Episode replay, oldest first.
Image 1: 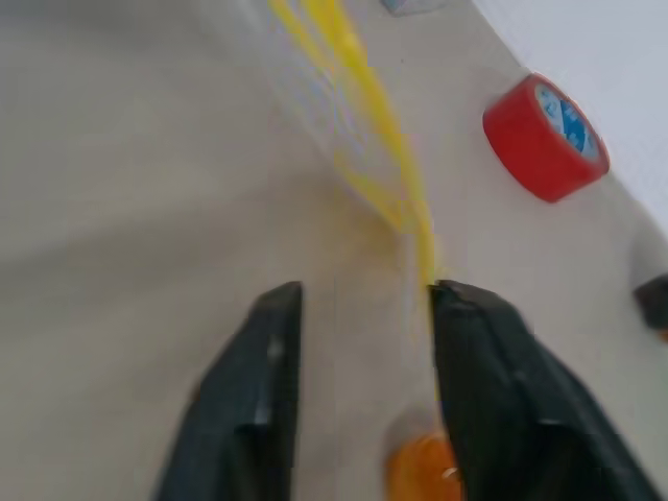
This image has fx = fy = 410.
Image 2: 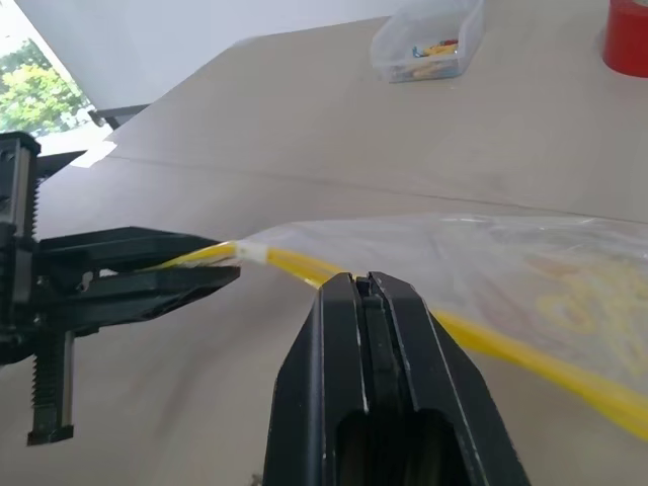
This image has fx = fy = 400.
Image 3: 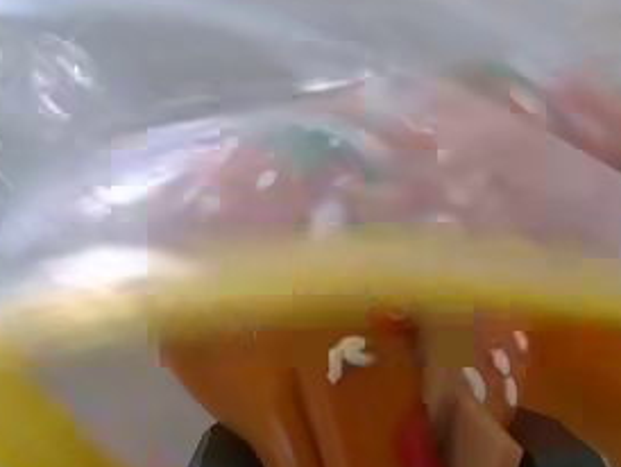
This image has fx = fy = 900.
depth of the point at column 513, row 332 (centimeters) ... 8.1
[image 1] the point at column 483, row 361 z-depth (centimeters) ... 6.5
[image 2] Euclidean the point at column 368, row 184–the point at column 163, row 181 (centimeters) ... 26.0
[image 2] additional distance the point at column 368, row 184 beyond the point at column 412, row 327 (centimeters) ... 25.7
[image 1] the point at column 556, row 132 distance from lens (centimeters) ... 34.2
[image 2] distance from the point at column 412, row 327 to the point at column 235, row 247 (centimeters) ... 10.7
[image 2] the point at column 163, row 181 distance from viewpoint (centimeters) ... 46.2
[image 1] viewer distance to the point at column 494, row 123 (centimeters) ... 36.9
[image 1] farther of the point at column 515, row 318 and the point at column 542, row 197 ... point at column 542, row 197
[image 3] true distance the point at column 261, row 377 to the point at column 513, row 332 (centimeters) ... 2.4
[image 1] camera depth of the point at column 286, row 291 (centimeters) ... 8.9
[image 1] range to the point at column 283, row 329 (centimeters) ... 7.3
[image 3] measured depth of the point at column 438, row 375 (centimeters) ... 7.3
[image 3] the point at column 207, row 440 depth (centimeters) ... 7.5
